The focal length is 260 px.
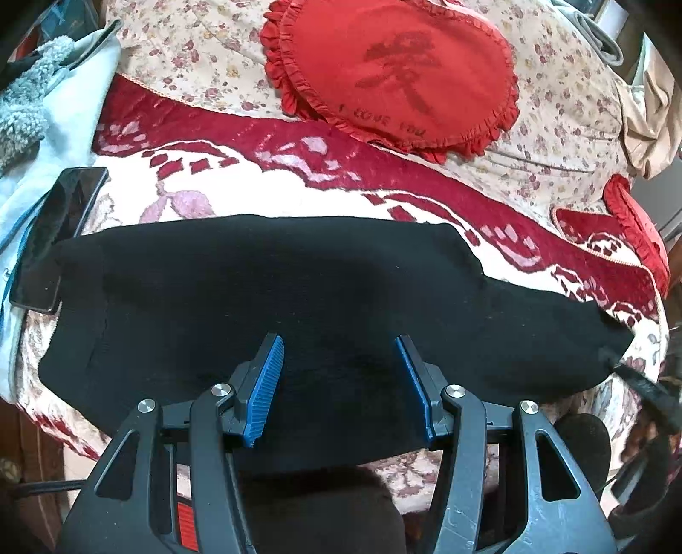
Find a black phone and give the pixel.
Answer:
[56, 235]

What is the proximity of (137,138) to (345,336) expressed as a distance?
0.341 m

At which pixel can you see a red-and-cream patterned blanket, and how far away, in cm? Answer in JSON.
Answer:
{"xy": [264, 141], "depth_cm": 24.4}

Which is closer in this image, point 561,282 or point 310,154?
point 310,154

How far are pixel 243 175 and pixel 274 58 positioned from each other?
0.270 metres

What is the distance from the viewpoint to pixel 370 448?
117 mm

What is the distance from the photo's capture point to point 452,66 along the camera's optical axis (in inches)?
9.93

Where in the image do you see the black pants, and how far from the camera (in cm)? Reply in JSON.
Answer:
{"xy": [264, 290], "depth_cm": 13.5}

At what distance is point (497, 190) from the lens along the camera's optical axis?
1.427 feet

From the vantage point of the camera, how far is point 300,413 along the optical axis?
0.116 metres

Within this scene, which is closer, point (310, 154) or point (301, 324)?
point (301, 324)

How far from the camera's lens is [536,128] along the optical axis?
15.16 inches

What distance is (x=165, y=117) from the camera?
244mm

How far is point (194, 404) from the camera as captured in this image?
67 millimetres

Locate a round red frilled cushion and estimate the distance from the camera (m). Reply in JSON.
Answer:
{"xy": [397, 77], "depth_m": 0.272}

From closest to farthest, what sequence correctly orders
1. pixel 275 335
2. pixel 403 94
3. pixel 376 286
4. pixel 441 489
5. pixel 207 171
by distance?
pixel 441 489 → pixel 275 335 → pixel 376 286 → pixel 207 171 → pixel 403 94

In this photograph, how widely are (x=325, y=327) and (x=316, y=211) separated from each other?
4.13 inches

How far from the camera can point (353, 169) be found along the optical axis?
0.810ft

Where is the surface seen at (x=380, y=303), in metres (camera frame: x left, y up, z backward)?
(-0.023, -0.013, -0.141)

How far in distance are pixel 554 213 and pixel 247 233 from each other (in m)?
0.666

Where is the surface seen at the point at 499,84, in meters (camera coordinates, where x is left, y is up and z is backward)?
(-0.254, 0.306, -0.267)
